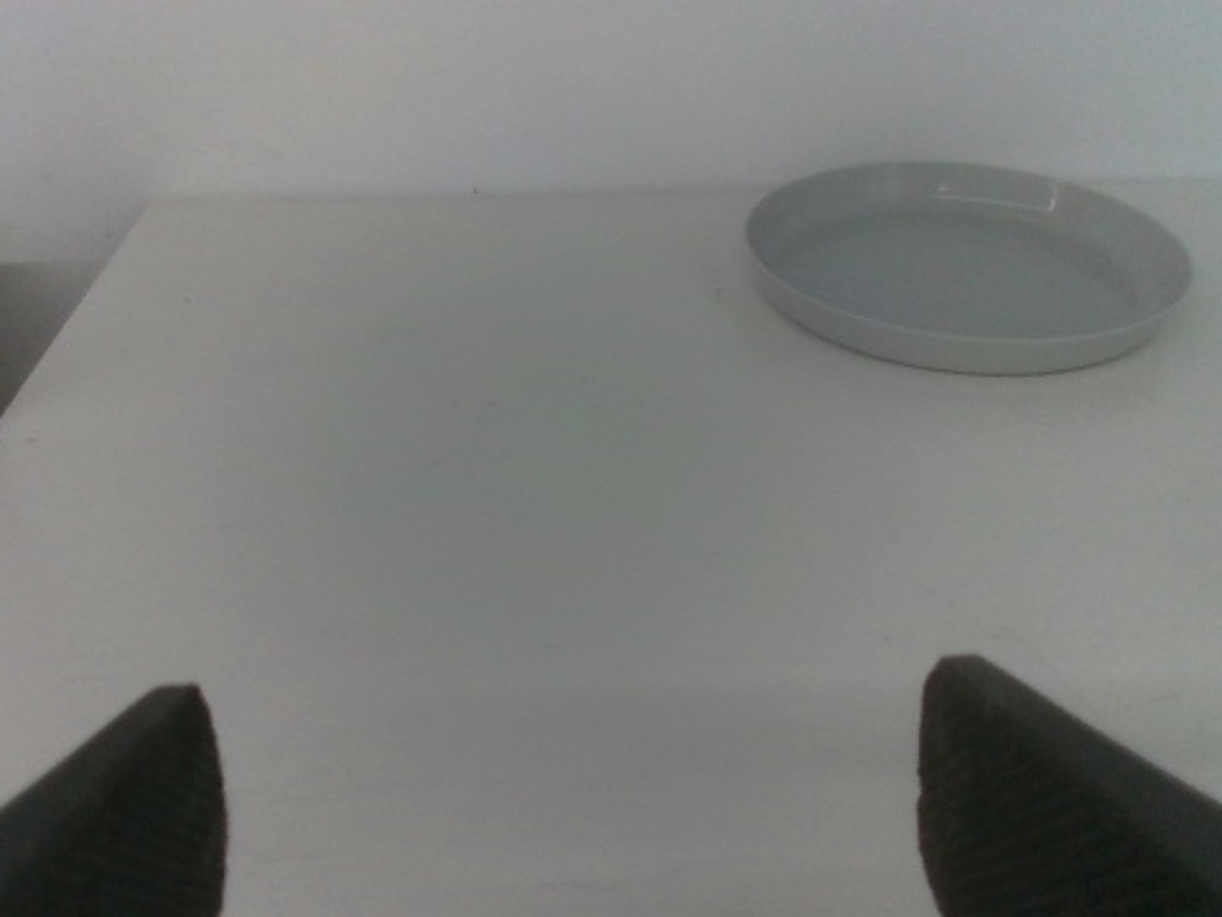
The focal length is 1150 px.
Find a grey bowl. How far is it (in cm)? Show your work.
Position in the image: (968, 268)
Edges: (750, 247), (1183, 290)
Span in the image = √((1183 - 750)² + (290 - 247)²) = 435 px
Physical span ≈ 18.4 cm
Distance from the camera = focal length · physical span / span in the image = 1150 · 18.4 / 435 = 48.6 cm
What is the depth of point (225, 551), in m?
0.38
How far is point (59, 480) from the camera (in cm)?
41.2
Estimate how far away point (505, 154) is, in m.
0.61
